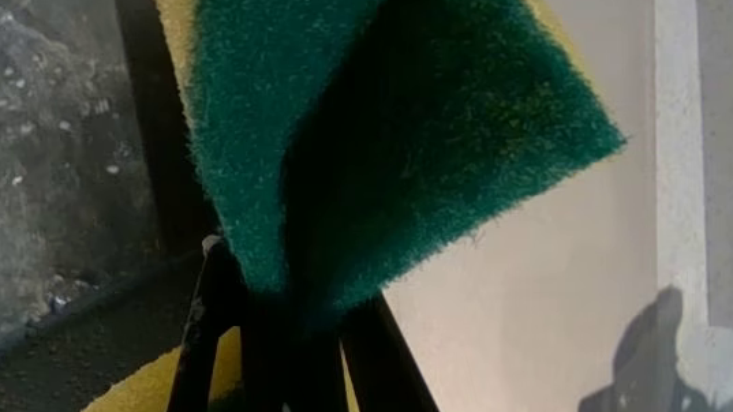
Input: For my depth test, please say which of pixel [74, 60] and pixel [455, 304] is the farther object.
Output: Pixel [74, 60].
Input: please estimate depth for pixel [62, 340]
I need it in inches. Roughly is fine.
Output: 20 inches.
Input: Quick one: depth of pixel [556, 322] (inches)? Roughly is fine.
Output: 20 inches.
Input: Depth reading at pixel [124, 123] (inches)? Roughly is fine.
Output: 22 inches.
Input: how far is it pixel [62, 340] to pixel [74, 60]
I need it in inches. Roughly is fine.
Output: 7 inches.
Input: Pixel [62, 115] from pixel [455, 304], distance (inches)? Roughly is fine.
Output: 10 inches.
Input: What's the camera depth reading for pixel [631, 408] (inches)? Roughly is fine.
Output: 23 inches.
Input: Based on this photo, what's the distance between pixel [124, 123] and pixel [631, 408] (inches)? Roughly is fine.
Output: 15 inches.
